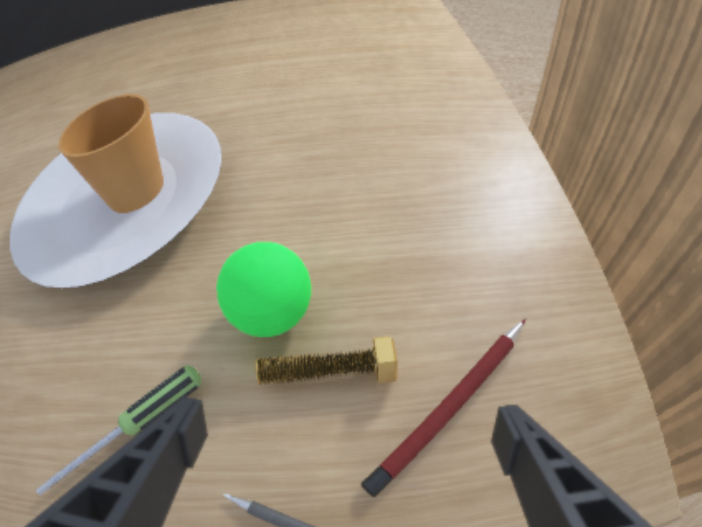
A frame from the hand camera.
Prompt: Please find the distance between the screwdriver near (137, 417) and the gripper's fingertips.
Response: approximately 16.9 centimeters

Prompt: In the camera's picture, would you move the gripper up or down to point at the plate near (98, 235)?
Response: up

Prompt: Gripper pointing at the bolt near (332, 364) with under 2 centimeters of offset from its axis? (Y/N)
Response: N

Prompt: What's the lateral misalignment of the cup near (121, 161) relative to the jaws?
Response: left: 17.2 centimeters

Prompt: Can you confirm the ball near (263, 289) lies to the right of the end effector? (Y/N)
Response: N

